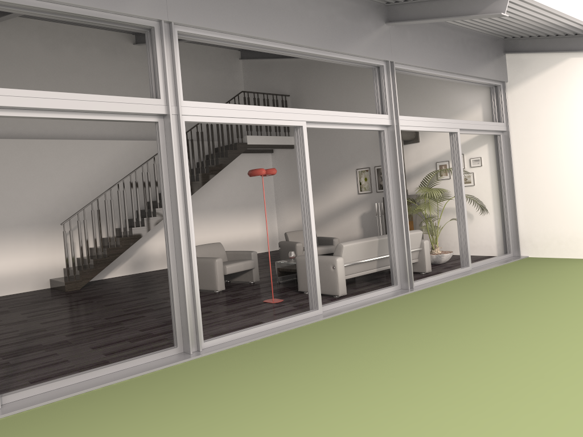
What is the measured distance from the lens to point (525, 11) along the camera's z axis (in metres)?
6.49

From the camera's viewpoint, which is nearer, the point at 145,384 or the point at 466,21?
the point at 145,384

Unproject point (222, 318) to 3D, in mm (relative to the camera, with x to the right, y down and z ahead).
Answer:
(-824, 1429, 6008)

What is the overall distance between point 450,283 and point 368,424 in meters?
4.40

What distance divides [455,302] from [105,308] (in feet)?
16.0

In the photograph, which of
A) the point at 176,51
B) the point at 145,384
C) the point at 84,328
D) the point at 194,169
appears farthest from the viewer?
the point at 194,169

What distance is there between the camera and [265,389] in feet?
11.9

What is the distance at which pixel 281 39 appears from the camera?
18.0ft

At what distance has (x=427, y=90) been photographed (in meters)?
10.1

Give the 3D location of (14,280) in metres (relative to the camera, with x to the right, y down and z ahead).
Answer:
(-5.34, 1.58, 9.73)

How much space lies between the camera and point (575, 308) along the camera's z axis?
16.7 ft

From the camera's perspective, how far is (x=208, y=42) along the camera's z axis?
16.9 ft

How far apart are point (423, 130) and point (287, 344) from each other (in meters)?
3.92

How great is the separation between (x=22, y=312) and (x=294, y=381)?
222 inches

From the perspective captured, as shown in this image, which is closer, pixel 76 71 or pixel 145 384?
pixel 145 384

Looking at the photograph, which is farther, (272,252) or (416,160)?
(272,252)

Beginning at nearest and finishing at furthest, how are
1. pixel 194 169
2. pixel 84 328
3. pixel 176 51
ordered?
pixel 176 51
pixel 84 328
pixel 194 169

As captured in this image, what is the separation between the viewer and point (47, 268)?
10120 mm

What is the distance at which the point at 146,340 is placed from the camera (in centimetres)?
530

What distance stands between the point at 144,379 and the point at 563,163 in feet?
23.9

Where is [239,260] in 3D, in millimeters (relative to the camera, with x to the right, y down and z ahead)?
(-857, 1020, 8387)

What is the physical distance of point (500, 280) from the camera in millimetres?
6905

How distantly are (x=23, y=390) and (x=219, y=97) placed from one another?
1123cm
